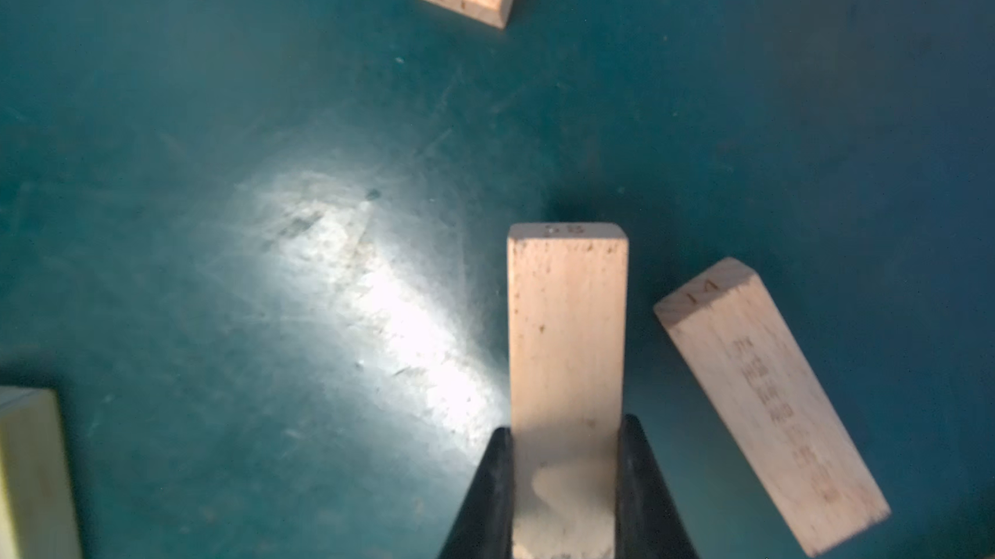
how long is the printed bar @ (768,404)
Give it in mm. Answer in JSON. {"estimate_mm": 75}
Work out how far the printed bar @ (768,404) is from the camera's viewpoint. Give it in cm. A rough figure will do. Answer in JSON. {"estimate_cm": 10}
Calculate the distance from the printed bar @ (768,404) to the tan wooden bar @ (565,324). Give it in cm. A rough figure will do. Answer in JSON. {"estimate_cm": 6}
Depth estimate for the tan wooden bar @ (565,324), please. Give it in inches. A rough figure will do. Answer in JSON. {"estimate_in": 3}
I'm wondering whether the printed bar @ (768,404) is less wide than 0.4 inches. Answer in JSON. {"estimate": false}
